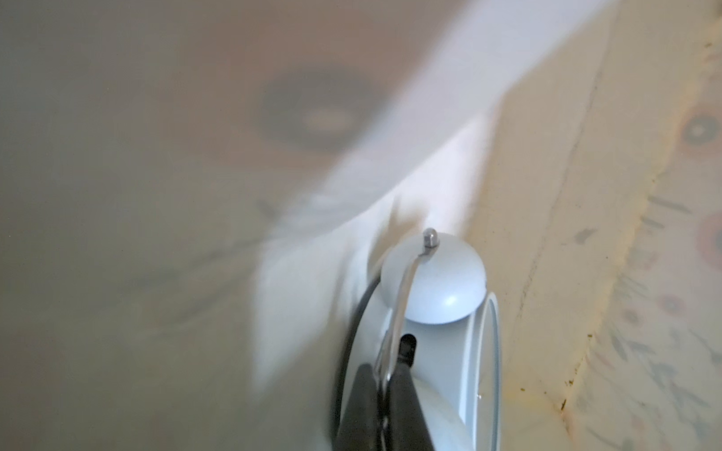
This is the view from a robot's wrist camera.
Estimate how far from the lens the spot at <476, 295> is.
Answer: ~12.6 cm
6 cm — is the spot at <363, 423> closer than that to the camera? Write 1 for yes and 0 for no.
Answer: 0
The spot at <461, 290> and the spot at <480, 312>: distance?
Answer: ~1.3 cm
